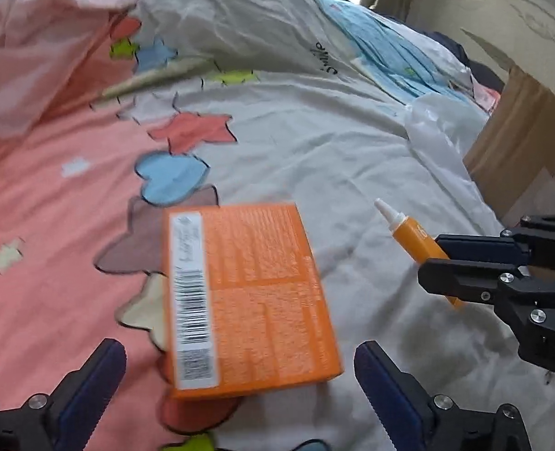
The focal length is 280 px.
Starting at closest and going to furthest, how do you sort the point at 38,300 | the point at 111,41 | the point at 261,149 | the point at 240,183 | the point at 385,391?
the point at 385,391 → the point at 38,300 → the point at 240,183 → the point at 261,149 → the point at 111,41

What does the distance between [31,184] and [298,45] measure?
0.39m

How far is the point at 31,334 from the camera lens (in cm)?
10.7

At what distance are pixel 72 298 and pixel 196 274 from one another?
8.3cm

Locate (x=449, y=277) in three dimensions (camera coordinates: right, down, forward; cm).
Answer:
(8.3, 2.1, 11.5)

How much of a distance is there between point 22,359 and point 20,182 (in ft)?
0.56

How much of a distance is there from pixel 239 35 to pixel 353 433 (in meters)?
0.43

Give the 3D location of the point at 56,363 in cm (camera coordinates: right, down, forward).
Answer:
(-11.7, 7.1, 10.2)

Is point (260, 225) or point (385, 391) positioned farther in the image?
point (260, 225)

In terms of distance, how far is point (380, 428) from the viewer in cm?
11.5

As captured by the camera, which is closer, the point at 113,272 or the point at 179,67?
the point at 113,272

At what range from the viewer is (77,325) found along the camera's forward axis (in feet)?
0.39

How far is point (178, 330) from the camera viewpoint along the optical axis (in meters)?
0.11

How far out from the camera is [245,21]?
322 mm

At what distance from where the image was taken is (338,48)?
0.44 metres

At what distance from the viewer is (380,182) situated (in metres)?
0.24

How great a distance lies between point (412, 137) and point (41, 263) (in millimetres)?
359

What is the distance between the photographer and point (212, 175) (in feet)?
0.69

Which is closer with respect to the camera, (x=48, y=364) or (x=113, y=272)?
(x=48, y=364)

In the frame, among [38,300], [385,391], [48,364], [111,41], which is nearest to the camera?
[385,391]

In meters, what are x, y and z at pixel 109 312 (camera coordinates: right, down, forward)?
(-0.092, 0.046, 0.129)

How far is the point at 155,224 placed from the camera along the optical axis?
17.3cm

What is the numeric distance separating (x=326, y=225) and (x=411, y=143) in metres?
0.17
